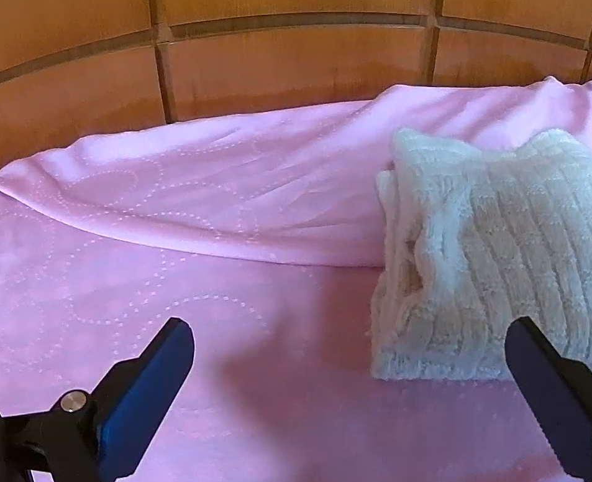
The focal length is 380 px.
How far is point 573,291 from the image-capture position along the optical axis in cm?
18.0

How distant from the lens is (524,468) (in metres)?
0.169

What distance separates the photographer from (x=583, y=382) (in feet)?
0.208

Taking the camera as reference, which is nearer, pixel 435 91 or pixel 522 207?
pixel 522 207

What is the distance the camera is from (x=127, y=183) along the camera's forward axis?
391 mm

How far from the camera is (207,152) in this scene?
0.429m

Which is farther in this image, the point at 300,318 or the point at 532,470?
the point at 300,318

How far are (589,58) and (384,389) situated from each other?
731 millimetres

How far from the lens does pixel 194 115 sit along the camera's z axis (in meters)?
0.502

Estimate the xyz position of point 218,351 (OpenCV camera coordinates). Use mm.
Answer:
(-53, 74, 246)

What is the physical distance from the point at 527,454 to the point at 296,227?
0.248 meters

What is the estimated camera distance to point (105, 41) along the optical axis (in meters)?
0.404

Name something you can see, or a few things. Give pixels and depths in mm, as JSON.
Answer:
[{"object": "small white knitted garment", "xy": [522, 248], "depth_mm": 209}, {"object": "pink blanket", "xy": [99, 248], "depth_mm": 318}]

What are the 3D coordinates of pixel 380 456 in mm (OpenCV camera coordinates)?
(44, 125, 191)

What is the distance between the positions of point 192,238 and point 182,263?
0.025 meters

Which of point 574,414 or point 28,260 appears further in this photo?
point 28,260

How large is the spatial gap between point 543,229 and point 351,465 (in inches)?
7.54

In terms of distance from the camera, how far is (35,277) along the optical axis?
29.5cm
